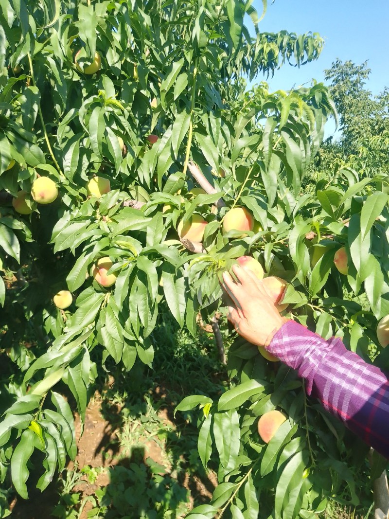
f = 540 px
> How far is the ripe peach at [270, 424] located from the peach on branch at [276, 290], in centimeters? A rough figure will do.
Roughly 25 cm
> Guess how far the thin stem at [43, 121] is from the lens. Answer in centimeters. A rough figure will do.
Roughly 119 cm
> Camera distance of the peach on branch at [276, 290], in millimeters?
Roughly 1039 mm
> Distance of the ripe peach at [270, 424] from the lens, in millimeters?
Roughly 1021 mm
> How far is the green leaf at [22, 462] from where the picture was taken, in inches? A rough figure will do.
Roughly 38 in
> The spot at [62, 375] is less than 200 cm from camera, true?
Yes
